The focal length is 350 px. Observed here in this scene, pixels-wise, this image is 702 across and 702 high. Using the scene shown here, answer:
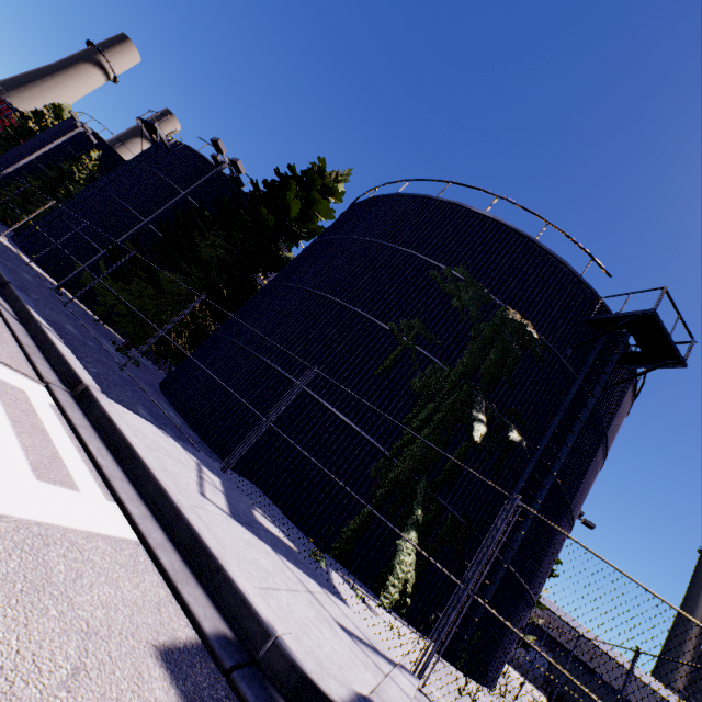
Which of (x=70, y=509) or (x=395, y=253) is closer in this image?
(x=70, y=509)

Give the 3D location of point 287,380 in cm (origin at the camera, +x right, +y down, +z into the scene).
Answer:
(-191, 88, 1062)

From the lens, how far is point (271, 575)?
4031 mm

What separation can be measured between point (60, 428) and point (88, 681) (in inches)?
120

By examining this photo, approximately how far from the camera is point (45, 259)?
67.2 ft

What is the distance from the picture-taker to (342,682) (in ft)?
9.71

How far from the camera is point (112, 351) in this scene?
39.5 ft

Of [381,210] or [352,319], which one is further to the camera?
[381,210]

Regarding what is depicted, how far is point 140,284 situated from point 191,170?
434 inches

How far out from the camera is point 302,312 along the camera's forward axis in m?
12.2

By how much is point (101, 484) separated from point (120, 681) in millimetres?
2160

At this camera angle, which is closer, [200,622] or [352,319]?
[200,622]

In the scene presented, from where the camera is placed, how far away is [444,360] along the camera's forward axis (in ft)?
34.9

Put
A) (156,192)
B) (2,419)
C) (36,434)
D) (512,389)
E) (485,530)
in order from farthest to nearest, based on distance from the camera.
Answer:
(156,192), (512,389), (485,530), (36,434), (2,419)

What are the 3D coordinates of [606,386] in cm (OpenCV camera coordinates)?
(886, 124, 1220)

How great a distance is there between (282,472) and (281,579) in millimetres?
5218

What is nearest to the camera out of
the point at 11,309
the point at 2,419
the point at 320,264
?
the point at 2,419

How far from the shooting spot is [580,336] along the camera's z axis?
39.5 feet

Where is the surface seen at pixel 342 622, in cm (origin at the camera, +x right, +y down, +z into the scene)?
(-11, 353, 456)

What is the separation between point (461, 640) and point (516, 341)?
831cm

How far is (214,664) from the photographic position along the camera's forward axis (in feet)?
8.09

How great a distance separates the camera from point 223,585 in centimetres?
312

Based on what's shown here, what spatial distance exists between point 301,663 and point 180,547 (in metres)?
1.52
